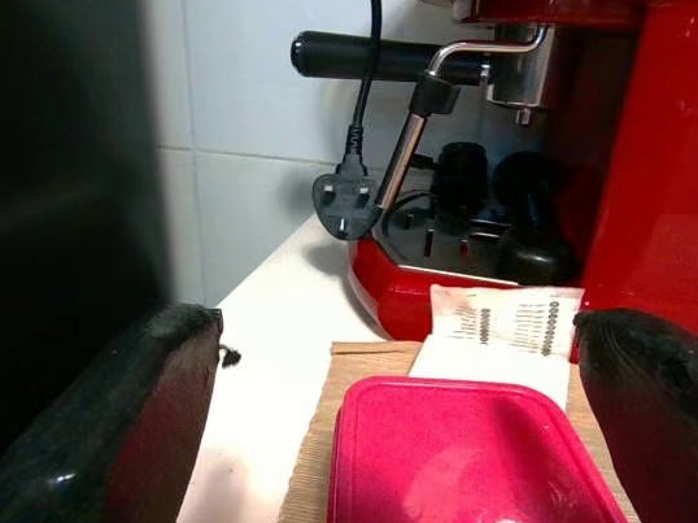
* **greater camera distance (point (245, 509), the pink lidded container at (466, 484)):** point (245, 509)
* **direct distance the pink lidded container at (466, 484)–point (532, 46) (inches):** 8.2
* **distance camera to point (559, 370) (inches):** 9.3
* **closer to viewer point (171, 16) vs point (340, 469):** point (340, 469)
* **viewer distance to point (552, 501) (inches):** 4.3
